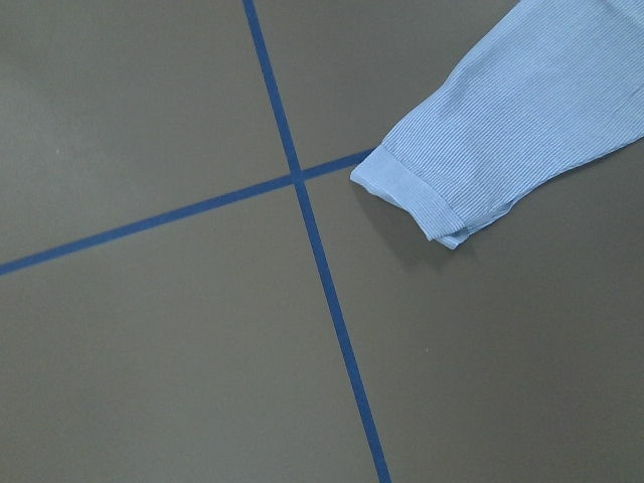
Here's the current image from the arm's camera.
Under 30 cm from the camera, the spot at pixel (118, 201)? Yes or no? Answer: No.
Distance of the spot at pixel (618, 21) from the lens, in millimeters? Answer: Approximately 422 mm.
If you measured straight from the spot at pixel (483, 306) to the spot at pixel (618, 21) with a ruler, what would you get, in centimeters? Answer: About 28.7 cm, straight-line.
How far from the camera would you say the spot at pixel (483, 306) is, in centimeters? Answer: The camera is 41.3 cm from the spot at pixel (483, 306).
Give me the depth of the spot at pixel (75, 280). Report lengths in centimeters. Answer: About 44.6 cm.
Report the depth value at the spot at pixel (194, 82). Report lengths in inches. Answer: That's 17.8 in.
